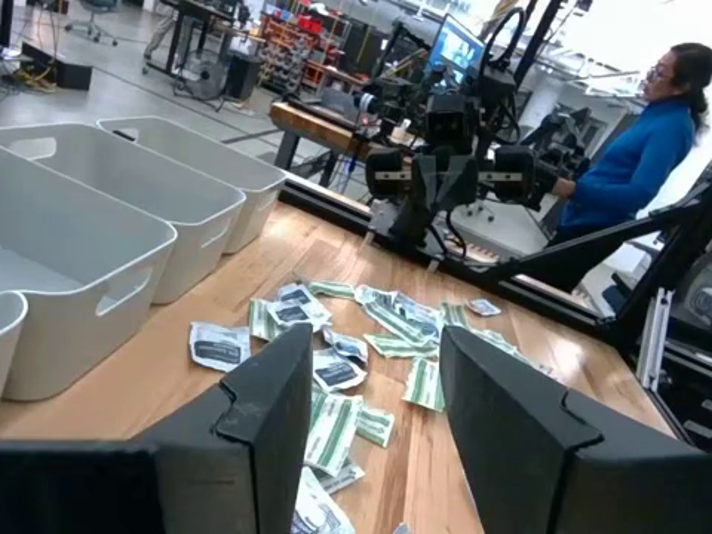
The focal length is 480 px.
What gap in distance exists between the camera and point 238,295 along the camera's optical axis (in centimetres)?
46.1

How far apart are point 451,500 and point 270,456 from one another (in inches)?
12.00

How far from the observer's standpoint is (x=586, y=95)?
3.342 metres

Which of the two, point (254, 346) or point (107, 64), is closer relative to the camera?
point (254, 346)

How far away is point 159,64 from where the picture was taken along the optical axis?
4002 millimetres

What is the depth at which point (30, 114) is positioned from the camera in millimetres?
2576

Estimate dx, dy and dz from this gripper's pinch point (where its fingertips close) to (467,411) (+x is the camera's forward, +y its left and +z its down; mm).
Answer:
(-20, -15, 6)

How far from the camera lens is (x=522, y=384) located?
7.6 centimetres

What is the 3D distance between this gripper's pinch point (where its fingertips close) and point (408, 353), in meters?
0.384

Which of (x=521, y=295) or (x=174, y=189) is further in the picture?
(x=521, y=295)

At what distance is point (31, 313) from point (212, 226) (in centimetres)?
18.4

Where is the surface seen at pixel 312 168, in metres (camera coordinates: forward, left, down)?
(2.023, 0.186, -0.413)

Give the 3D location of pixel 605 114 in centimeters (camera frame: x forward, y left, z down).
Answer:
(329.5, -167.6, -102.1)

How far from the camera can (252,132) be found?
336.5cm

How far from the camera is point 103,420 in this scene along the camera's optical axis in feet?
0.910

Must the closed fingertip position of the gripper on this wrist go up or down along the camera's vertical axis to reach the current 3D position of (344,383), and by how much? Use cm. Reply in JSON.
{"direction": "down", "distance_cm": 7.6}

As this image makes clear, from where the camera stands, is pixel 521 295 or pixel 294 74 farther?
pixel 294 74

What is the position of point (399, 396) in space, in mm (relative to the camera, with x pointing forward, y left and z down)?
(417, -37, 113)

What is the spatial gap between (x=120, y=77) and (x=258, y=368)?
426.1 centimetres

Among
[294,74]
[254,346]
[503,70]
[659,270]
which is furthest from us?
[294,74]

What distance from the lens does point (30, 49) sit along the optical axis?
3.058 metres

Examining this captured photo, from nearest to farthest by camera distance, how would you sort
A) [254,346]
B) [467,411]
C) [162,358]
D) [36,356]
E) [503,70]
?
[467,411]
[36,356]
[162,358]
[254,346]
[503,70]

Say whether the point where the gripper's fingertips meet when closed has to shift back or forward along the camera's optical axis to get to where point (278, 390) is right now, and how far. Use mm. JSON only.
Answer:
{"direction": "back", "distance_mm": 37}

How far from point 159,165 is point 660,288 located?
685mm

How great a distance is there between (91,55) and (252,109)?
1373mm

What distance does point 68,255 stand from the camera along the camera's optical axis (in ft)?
1.247

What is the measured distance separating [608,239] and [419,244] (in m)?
0.278
